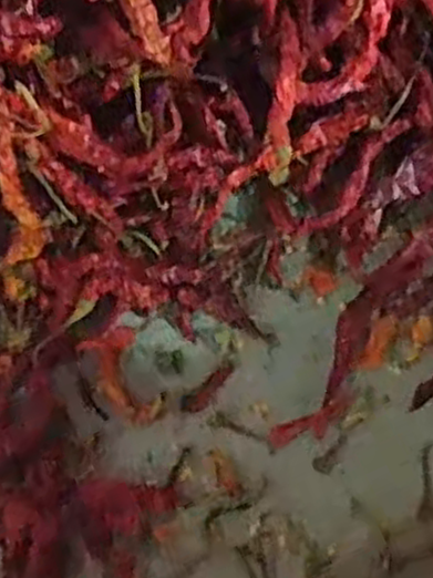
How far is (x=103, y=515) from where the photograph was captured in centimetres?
40.7

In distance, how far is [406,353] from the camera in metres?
0.431

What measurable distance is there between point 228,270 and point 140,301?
0.050 metres

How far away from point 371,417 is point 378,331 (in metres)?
0.044

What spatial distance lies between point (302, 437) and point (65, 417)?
119mm

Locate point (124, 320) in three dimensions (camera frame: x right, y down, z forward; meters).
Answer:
(-0.048, 0.017, 0.435)

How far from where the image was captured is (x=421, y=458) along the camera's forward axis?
1.376 ft

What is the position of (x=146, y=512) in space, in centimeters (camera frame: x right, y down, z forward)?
(-3.4, 11.0, 41.1)

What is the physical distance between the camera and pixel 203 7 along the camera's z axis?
0.359 metres

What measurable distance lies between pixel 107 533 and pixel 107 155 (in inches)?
7.13

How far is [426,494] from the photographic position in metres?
0.414

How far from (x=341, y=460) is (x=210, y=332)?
9.2 cm

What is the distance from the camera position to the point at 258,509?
41.4 cm

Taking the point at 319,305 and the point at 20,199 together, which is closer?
the point at 20,199

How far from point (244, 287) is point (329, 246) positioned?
0.052 meters

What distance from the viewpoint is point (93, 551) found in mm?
400

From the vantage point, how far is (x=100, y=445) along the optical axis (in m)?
0.418

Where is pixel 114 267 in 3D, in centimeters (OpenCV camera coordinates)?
(-5.2, -1.1, 42.3)

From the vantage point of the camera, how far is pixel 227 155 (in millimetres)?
423
